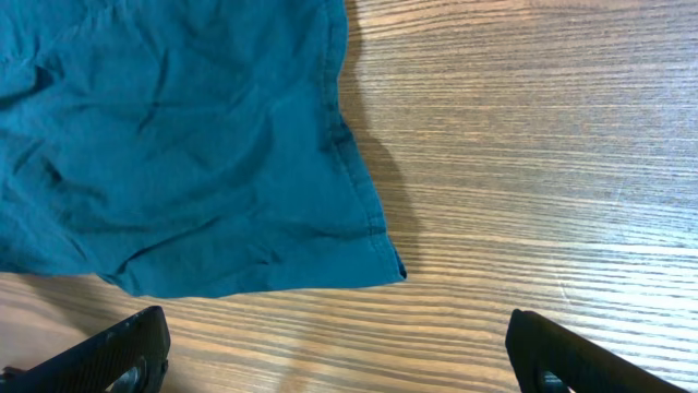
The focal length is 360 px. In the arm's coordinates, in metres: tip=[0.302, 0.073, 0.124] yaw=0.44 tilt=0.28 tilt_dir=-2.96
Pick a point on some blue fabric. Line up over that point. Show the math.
Blue fabric: pixel (188, 186)
Going straight down, the gripper lands at: (407, 178)
Gap right in the image ≈ -0.159 m
Gap up in the image ≈ -0.019 m
Image right, in the arm's axes = (cos(yaw), sin(yaw)) = (cos(0.44), sin(0.44)) = (0.905, 0.426)
Image up, in the arm's axes = (-sin(yaw), cos(yaw)) = (-0.426, 0.905)
Move = gap right · image right + gap up · image up = -0.159 · (0.905, 0.426) + (-0.019) · (-0.426, 0.905) = (-0.136, -0.085) m
Target = tip + move = (0.302, 0.073) + (-0.136, -0.085) = (0.166, -0.012) m
Distance to move = √((-0.136)² + (-0.085)²) = 0.160 m
Lined up before moving (within 0.02 m)? 0.160 ≥ 0.02, so no
